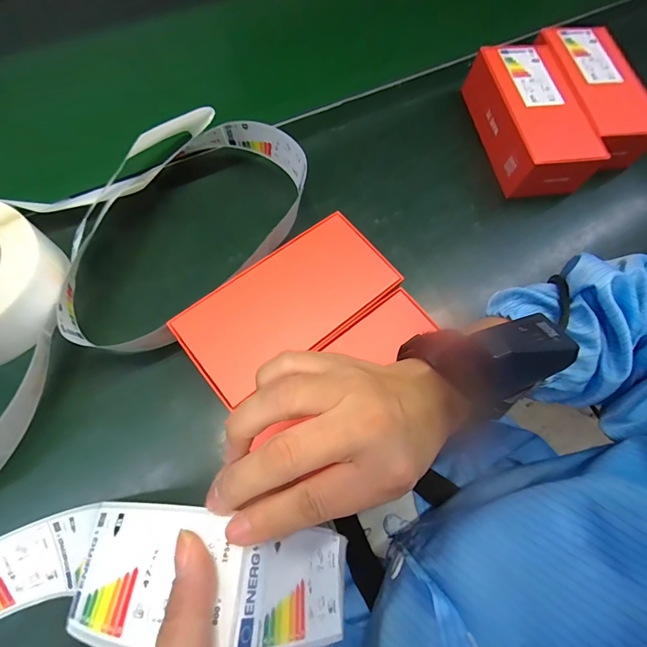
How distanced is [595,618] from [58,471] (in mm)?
372

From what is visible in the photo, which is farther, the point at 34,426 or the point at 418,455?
the point at 34,426

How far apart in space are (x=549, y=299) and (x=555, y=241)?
224mm

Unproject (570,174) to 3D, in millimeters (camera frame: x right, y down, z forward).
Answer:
(274, -166, 395)

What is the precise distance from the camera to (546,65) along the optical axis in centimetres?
42.2

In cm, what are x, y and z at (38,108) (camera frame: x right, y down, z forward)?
(-147.0, -111.1, 183.8)

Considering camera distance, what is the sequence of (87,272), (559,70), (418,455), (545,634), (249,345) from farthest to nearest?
(559,70), (87,272), (249,345), (545,634), (418,455)

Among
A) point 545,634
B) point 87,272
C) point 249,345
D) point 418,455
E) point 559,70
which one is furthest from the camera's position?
point 559,70

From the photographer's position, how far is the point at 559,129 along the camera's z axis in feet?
1.280

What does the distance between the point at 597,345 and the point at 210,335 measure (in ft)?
0.866

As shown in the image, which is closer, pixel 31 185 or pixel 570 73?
pixel 570 73

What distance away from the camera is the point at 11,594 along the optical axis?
0.824ft

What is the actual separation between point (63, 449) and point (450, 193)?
0.463m

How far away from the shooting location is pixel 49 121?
1.911m

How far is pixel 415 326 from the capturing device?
0.974 ft

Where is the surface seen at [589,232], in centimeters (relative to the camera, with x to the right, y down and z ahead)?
(31.5, -10.8, 42.1)

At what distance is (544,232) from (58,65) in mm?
2330

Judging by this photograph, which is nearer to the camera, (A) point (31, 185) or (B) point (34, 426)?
(B) point (34, 426)

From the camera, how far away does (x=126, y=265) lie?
0.359m

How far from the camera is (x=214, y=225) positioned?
383 mm

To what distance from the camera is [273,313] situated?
29.7 centimetres

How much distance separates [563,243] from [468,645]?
394mm

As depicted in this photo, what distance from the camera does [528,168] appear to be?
0.379m
